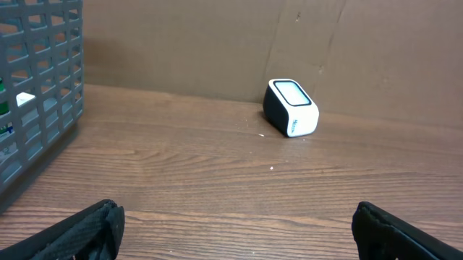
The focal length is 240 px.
Operator: Going 30 cm along the direction the fingers point: short of the grey basket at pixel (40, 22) still? Answer yes or no.
Robot: No
Operator: Up or down relative to the camera picture to get the arm pointing at the grey basket?
Robot: To face the grey basket head-on, the arm should shift in its camera frame up.
Operator: gripper has to go left to reach the grey basket? Answer yes or no.
Robot: Yes
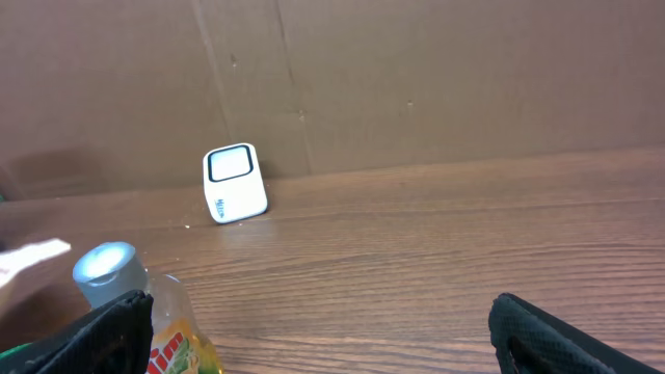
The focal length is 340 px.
Operator: Going 20 cm along the direction the fingers point: short of the bottle still? Answer yes or no.
Robot: No
Operator: gripper has to go left to reach the bottle? Answer yes or no.
Robot: Yes
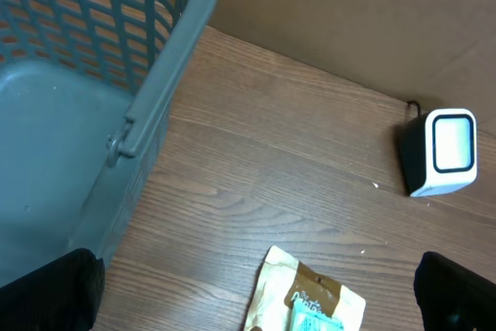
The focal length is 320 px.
Operator: Going 37 cm along the direction the fingers point: short of the crinkled packet at pixel (288, 282) still? Answer yes or no.
Robot: No
Operator: gripper has to go left to reach the grey basket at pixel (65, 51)? Answer yes or no.
Robot: Yes
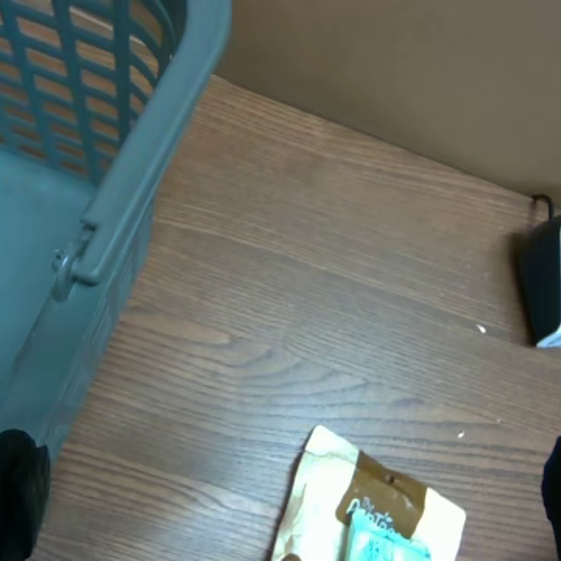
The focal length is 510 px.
Operator: Going 50 cm along the direction the fingers point: short of the crinkled packet at pixel (342, 483) still? Answer yes or no.
Robot: No
Operator: gripper has to go left to reach the crinkled packet at pixel (342, 483)? Answer yes or no.
Robot: No
